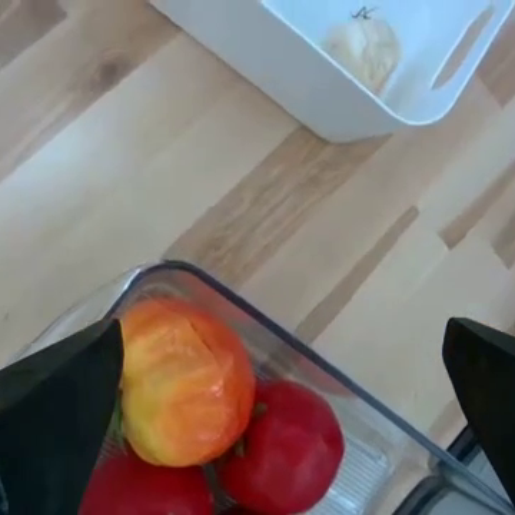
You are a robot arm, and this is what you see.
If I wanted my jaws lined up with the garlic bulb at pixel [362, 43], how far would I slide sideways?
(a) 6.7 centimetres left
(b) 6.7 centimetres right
b
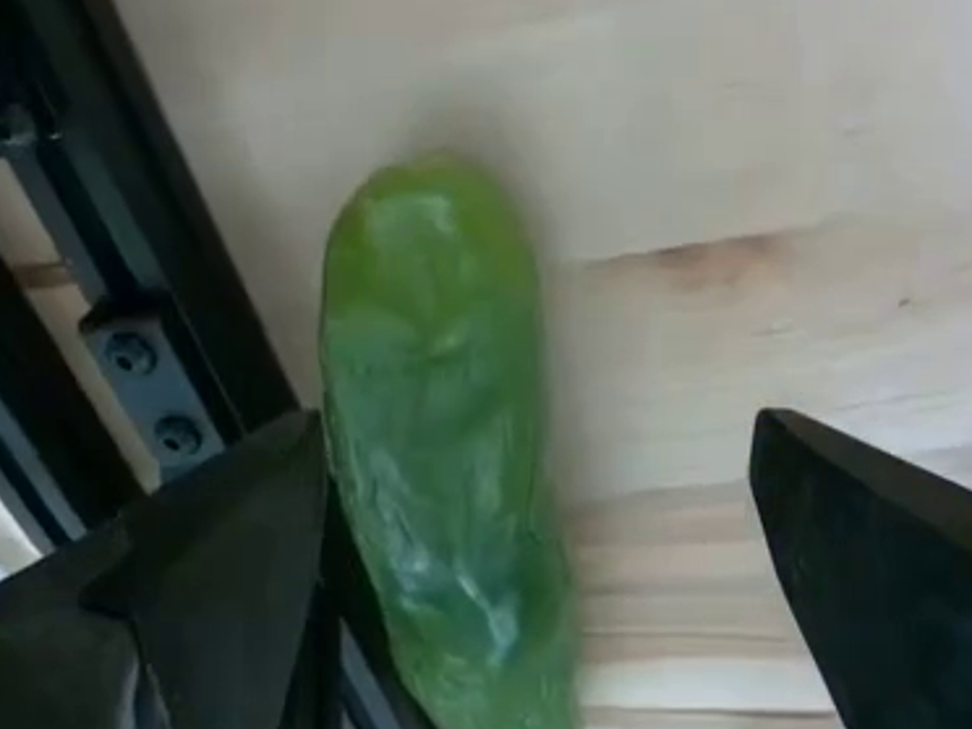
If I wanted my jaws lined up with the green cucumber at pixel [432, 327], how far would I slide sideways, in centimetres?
1.5 centimetres left.
